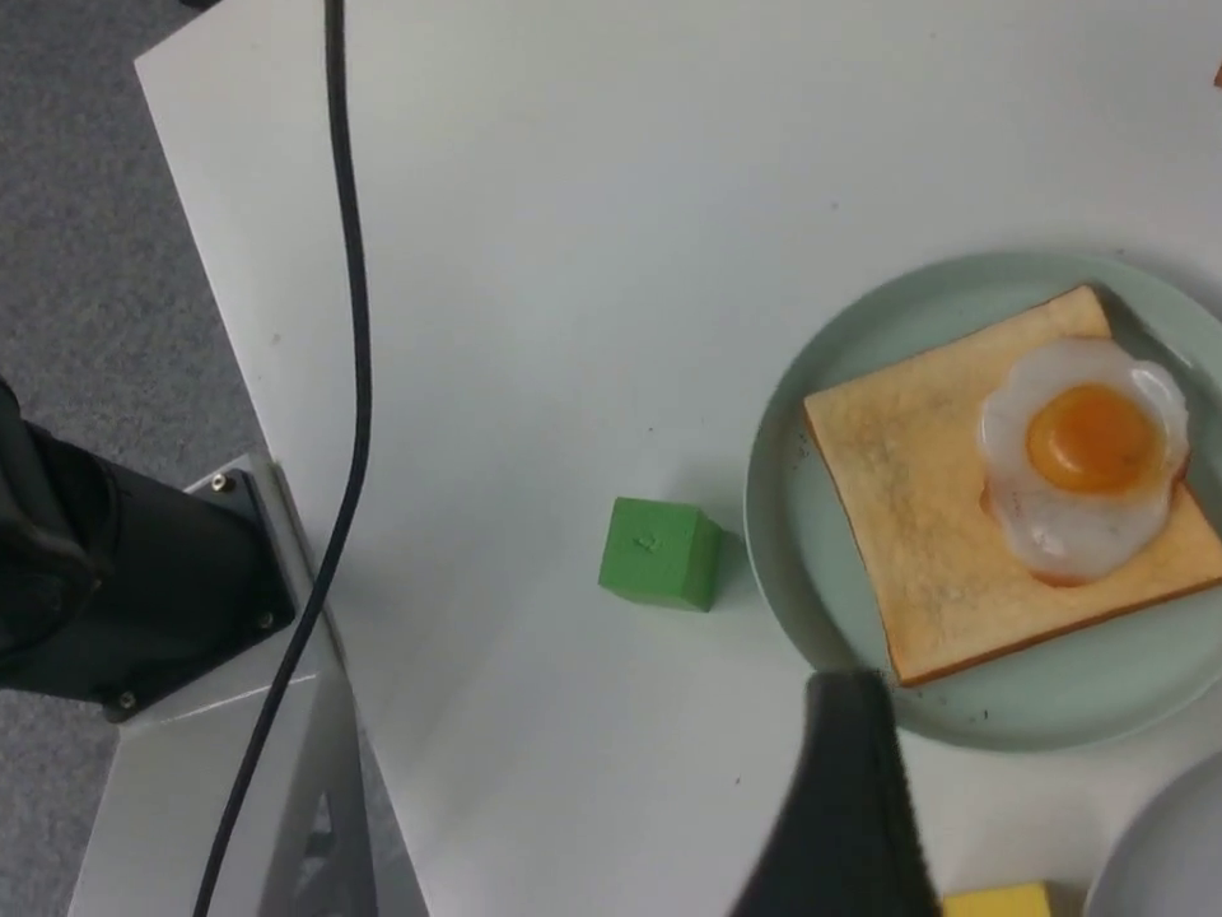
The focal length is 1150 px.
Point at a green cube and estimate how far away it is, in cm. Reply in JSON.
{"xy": [660, 553], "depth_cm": 42.5}
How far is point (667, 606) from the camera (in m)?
0.45
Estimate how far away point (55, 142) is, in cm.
194.7
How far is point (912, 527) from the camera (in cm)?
41.4
